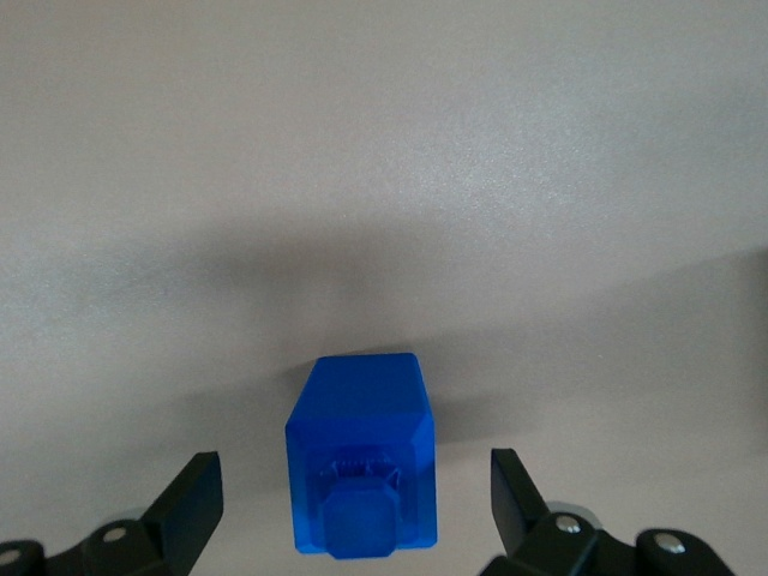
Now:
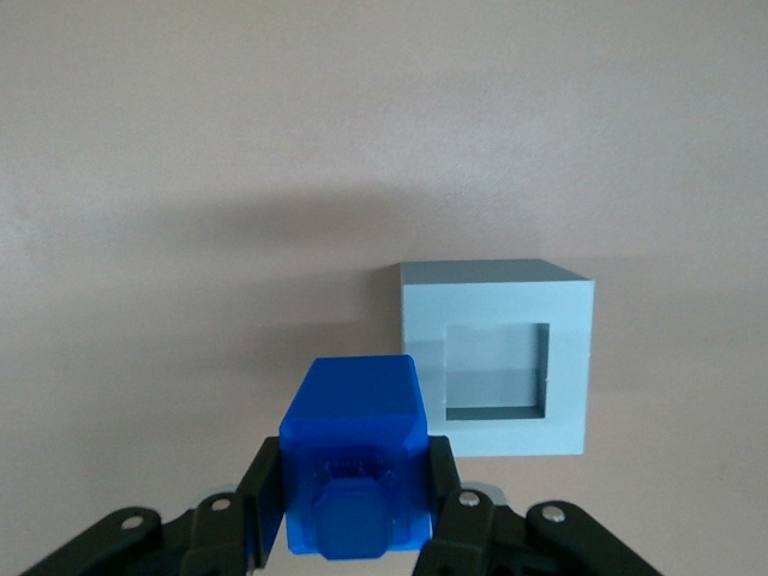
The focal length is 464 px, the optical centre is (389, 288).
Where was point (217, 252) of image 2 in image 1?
[532, 258]
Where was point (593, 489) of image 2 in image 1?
out of view
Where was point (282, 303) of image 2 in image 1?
[629, 318]
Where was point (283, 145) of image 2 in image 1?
[620, 90]
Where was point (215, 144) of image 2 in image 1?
[521, 102]
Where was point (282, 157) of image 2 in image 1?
[619, 107]
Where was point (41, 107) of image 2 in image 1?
[267, 86]
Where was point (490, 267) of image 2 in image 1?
out of view
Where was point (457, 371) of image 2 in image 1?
out of view
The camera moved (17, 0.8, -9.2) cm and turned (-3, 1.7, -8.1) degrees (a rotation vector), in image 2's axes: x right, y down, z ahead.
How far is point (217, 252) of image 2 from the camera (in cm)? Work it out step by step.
Same point in image 1: (532, 258)
Lens distortion: small
Without the rotation = (532, 258) rotated by (3, -1.7, 8.1) degrees = (522, 253)
Shift in x = 522 − 217 = 305 px
Pixels from centre = 522 − 389 = 133 px
Depth = (focal length × move right − pixels from centre × move ahead) ÷ shift = (464 × 17 − 133 × (-9.2)) ÷ 305 = (7888 − (-1223.6)) ÷ 305 = 9111.6 ÷ 305 = 29.9 cm
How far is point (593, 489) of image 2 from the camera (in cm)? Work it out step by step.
Same point in image 1: out of view, so can't triangulate
Depth ≈ 32.6 cm
